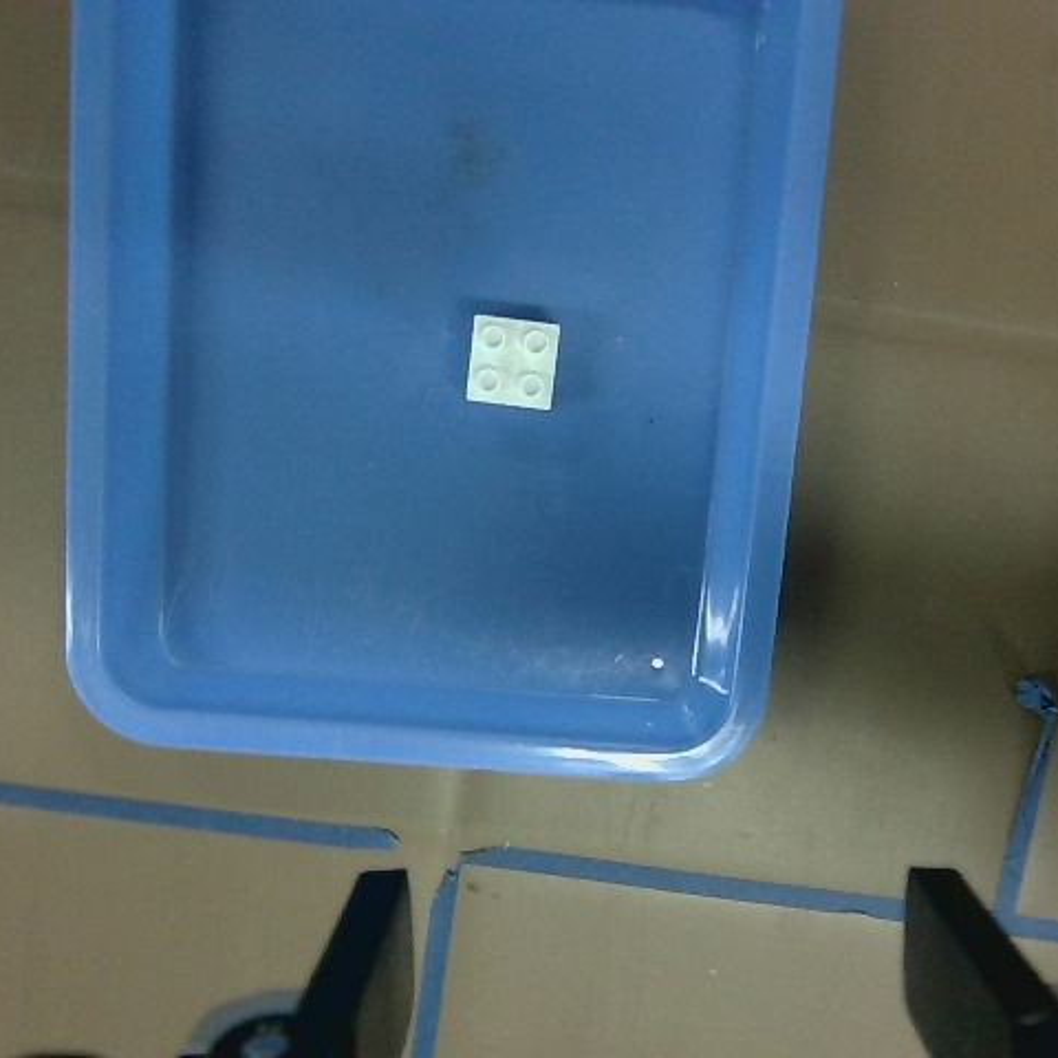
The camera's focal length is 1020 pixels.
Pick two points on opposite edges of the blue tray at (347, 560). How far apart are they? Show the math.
Real size ≈ 27.3 cm
Edge pixels: (70, 376), (798, 390)
Size in pixels = √((798 - 70)² + (390 - 376)²) = 728 px
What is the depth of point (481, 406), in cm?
42.1
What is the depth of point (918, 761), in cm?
44.8
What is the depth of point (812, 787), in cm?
44.9
